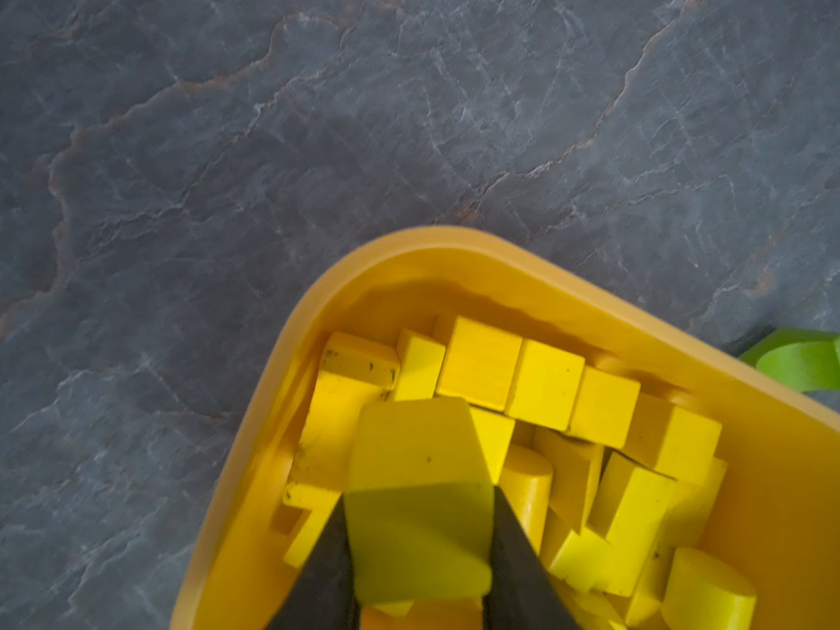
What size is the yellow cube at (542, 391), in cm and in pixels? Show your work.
Real span ≈ 3.0 cm
Opposite edges: (534, 424), (554, 348)
Span in the image = √((554 - 534)² + (424 - 348)²) = 79 px
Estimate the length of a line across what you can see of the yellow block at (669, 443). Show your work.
Real span ≈ 2.9 cm
Opposite edges: (660, 473), (682, 408)
Span in the image = √((682 - 660)² + (473 - 408)²) = 69 px
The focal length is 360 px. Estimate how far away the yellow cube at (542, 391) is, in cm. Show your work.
Distance from the camera = focal length · real span / span in the image = 360 · 3.0 / 79 = 13.7 cm
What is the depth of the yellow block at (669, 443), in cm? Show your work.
Distance from the camera = focal length · real span / span in the image = 360 · 2.9 / 69 = 15.1 cm
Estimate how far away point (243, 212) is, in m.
0.151
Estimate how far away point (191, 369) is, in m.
0.151
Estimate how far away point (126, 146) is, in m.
0.141
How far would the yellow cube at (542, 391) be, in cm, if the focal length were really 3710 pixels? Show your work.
Distance from the camera = focal length · real span / span in the image = 3710 · 3.0 / 79 = 140.9 cm
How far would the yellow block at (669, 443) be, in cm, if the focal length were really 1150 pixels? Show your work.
Distance from the camera = focal length · real span / span in the image = 1150 · 2.9 / 69 = 48.3 cm
